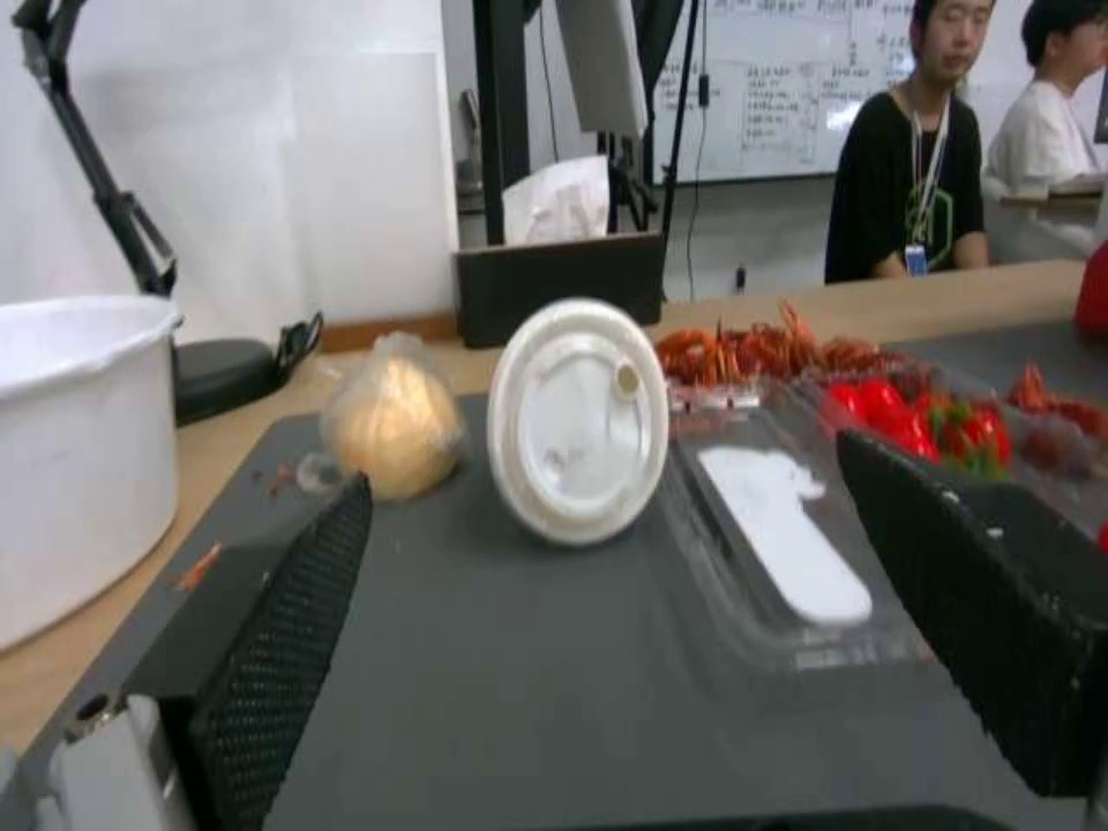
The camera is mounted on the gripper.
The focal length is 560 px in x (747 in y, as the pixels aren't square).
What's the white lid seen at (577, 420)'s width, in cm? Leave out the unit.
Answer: 8.6
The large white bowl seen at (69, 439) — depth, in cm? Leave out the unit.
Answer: 24.4
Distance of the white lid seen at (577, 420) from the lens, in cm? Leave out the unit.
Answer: 25.9
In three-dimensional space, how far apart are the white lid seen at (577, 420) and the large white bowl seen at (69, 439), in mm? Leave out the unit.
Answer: 224
